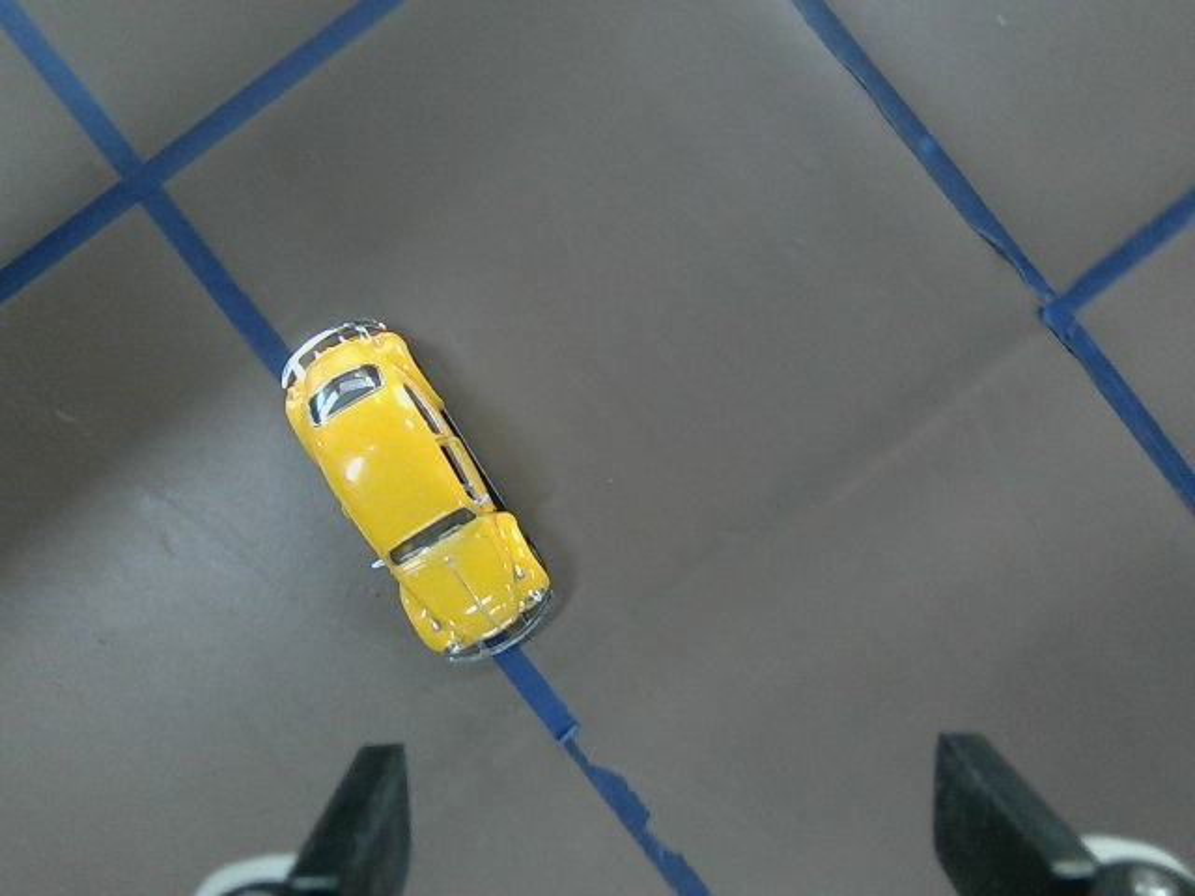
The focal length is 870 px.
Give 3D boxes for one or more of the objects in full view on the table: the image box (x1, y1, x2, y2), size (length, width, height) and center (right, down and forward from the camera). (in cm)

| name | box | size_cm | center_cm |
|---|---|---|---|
| yellow toy car | [282, 319, 553, 661] | [13.1, 4.6, 4.3] | [-6.3, 1.3, 29.8] |

